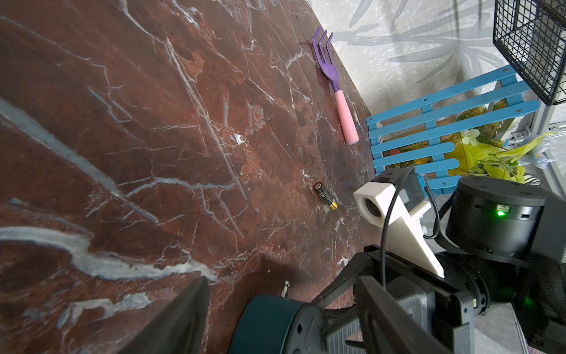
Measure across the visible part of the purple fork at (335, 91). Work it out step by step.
Physical span ≈ 24.0 cm
Opposite edges: (319, 26), (348, 144)
Span in pixels = √((348 − 319)² + (144 − 26)²) = 122 px
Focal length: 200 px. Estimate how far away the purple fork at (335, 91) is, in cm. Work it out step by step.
Depth = focal length × physical span / span in pixels = 200 × 24.0 / 122 = 39.3 cm
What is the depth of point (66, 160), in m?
0.103
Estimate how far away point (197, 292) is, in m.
0.085
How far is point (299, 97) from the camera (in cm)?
30.1
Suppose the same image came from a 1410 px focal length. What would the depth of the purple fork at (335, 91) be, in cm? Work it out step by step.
Depth = focal length × physical span / span in pixels = 1410 × 24.0 / 122 = 277.4 cm
